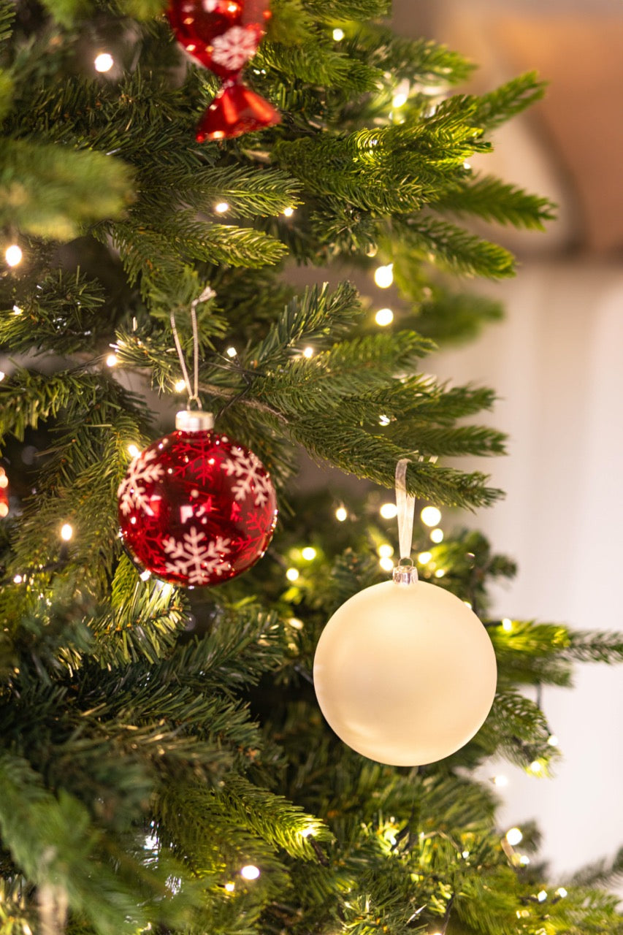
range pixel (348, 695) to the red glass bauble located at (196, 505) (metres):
0.143
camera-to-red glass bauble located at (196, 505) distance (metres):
0.536
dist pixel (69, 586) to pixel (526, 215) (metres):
0.396
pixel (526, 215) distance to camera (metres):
0.720
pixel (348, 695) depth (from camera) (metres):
0.586
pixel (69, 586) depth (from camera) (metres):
0.570
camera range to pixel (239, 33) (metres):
0.538
